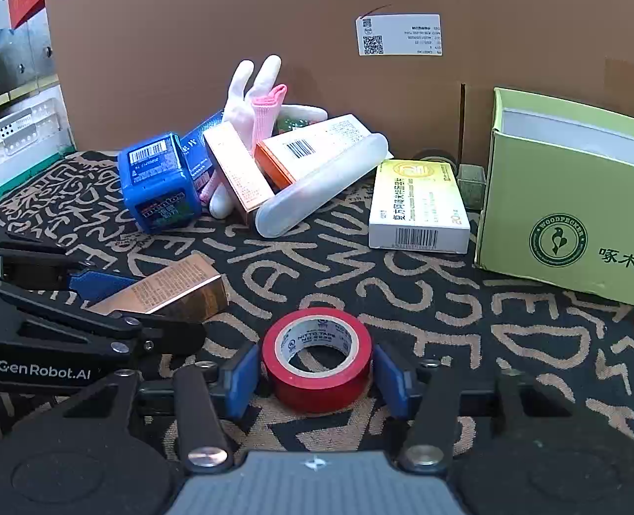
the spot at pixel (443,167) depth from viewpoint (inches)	11.7
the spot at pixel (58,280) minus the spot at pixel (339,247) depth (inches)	-3.3
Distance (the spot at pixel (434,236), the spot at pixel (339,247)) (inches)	2.5
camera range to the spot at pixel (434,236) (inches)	8.7
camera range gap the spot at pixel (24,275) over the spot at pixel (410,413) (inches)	2.0
